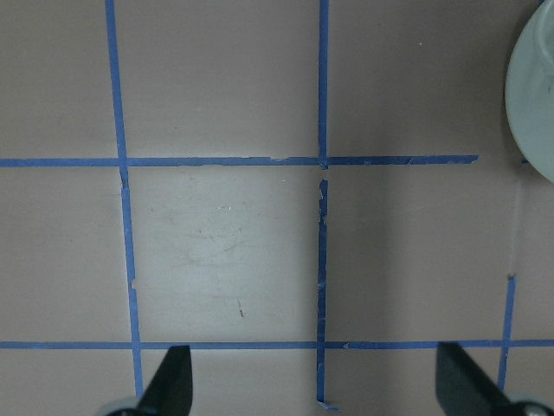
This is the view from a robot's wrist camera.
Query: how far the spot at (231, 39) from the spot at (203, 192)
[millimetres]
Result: Close to 179 millimeters.
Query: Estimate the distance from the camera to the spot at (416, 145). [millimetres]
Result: Depth: 473 millimeters.
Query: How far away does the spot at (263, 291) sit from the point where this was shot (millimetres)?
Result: It's about 509 millimeters away.
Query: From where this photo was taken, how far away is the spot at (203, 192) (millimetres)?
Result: That's 485 millimeters.
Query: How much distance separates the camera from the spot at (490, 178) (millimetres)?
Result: 480 millimeters or so.
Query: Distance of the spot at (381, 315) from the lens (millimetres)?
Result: About 514 millimeters.
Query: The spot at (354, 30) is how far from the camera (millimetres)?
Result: Its depth is about 449 millimeters.
